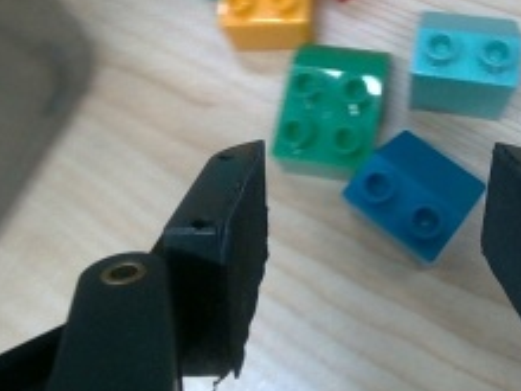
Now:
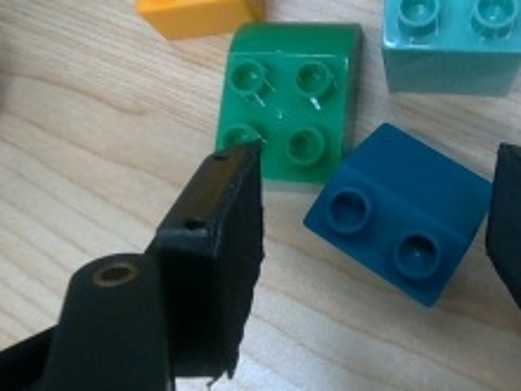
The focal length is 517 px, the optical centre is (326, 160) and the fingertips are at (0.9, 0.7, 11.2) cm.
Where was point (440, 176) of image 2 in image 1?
[444, 171]
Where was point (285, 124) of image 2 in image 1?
[329, 122]
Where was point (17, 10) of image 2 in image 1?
[111, 13]
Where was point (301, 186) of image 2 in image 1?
[339, 168]
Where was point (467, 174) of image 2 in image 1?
[466, 175]
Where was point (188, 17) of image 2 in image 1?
[257, 34]
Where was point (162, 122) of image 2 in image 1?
[224, 114]
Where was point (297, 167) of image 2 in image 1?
[338, 154]
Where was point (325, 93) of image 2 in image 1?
[364, 102]
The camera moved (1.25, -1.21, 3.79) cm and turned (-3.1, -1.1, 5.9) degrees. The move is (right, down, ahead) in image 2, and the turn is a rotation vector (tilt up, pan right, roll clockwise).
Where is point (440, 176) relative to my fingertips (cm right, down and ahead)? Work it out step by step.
Match in image 1: (444, 171)
Lens distortion: small
Corrected for the turn = (444, 171) rotated by (3.1, 1.1, -5.9) degrees = (454, 130)
Disparity in y = 130 - 176 = -46 px
Pixels from centre = 130 - 160 = -30 px
Depth = (focal length × move down - pixels from centre × move ahead) / disparity = (517 × (-1.21) - (-30) × 3.79) / (-46) = (-625.57 - (-113.7)) / (-46) = -511.87 / (-46) = 11.1 cm
Right of the camera = (x - centre x) × depth / focal length = (440 - 326) × 11.1 / 517 = 2.4 cm
Down from the camera = (y - centre y) × depth / focal length = (176 - 160) × 11.1 / 517 = 0.3 cm
Offset = (right, down, depth) - fingertips = (2.4, 0.3, 11.1) - (0.9, 0.7, 11.2) = (1.5, -0.4, -0.1) cm
Is that point where the fingertips would close? yes
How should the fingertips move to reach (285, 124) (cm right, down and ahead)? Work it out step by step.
Match in image 1: (329, 122)
Lens distortion: small
Corrected for the turn = (329, 122) rotated by (3.1, 1.1, -5.9) degrees = (334, 93)
Disparity in x = 334 - 285 = 49 px
Pixels from centre = 334 - 326 = 8 px
Depth = (focal length × move right - pixels from centre × move ahead) / disparity = (517 × 1.25 - 8 × 3.79) / 49 = (646.25 - 30.32) / 49 = 615.93 / 49 = 12.6 cm
Right of the camera = (x - centre x) × depth / focal length = (285 - 326) × 12.6 / 517 = -1.0 cm
Down from the camera = (y - centre y) × depth / focal length = (124 - 160) × 12.6 / 517 = -0.9 cm
Offset = (right, down, depth) - fingertips = (-1.0, -0.9, 12.6) - (0.9, 0.7, 11.2) = (-1.9, -1.6, 1.4) cm
Is that point where the fingertips would close? no
